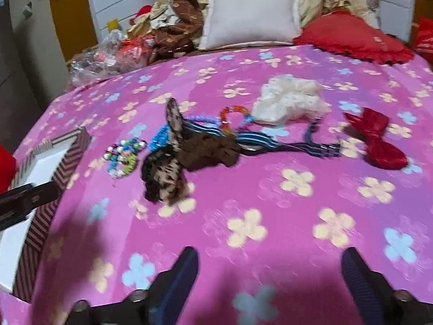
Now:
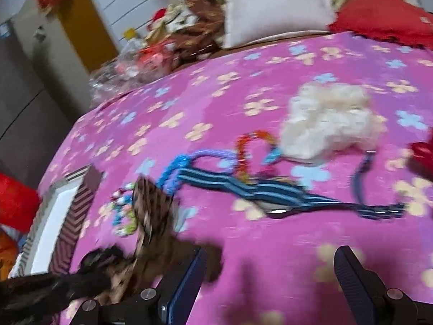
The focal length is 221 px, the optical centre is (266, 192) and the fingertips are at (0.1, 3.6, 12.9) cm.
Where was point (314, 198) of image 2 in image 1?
[278, 144]
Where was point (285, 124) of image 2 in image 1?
[256, 102]
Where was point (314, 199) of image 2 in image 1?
[278, 144]
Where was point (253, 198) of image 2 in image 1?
[235, 141]
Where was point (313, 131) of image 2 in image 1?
[278, 104]
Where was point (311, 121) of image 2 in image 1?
[276, 99]
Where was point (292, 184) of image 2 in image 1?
[263, 134]
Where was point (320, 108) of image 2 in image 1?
[283, 92]
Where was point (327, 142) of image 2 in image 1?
[287, 111]
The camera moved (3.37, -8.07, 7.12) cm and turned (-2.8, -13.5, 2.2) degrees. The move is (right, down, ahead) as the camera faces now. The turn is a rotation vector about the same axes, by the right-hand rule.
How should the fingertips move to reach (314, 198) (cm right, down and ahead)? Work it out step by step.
In image 1: (278, 144)
Lens distortion: small
Without the rotation = (278, 144) rotated by (2.8, 13.5, -2.2) degrees = (330, 129)
Disparity in y = 129 - 198 = -69 px
Pixels from centre = 129 - 192 = -63 px
Depth = (focal length * move down - pixels from centre * move ahead) / disparity = (221 * (-8.07) - (-63) * 7.12) / (-69) = (-1783.47 - (-448.56)) / (-69) = -1334.91 / (-69) = 19.3 cm
Right of the camera = (x - centre x) * depth / focal length = (314 - 266) * 19.3 / 221 = 4.2 cm
Down from the camera = (y - centre y) * depth / focal length = (198 - 192) * 19.3 / 221 = 0.5 cm
From the fingertips = (right, down, depth) - fingertips = (4.2, 0.5, 19.3) - (0.1, 3.6, 12.9) = (4.1, -3.1, 6.4) cm
Would closing now pinch that exact spot? no
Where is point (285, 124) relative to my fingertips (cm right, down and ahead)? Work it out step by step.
In image 1: (256, 102)
Lens distortion: too large to triangulate
Depth: about 23.5 cm
Right of the camera: about 2.1 cm
Down from the camera: about -7.5 cm
From the fingertips = (right, down, depth) - fingertips = (2.1, -7.5, 23.5) - (0.1, 3.6, 12.9) = (2.0, -11.1, 10.6) cm
Would closing now pinch that exact spot? no
